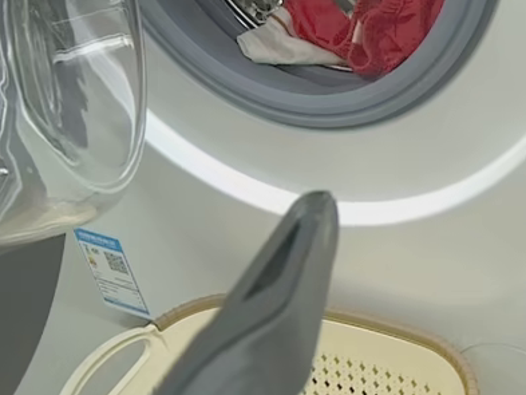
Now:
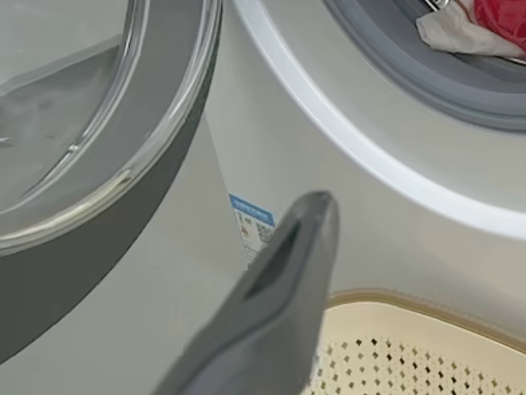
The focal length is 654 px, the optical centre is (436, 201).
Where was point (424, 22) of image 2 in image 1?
[245, 38]
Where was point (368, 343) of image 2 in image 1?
hidden
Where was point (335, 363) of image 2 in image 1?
hidden
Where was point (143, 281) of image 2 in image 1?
out of view
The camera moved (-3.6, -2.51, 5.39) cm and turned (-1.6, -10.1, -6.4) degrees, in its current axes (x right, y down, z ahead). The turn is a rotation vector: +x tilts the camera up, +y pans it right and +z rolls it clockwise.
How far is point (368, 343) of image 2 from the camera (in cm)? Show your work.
Same point in image 1: hidden, so can't triangulate
Depth by eye ≈ 55.7 cm
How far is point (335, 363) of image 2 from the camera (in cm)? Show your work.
Same point in image 1: hidden, so can't triangulate
Depth by eye ≈ 55.3 cm
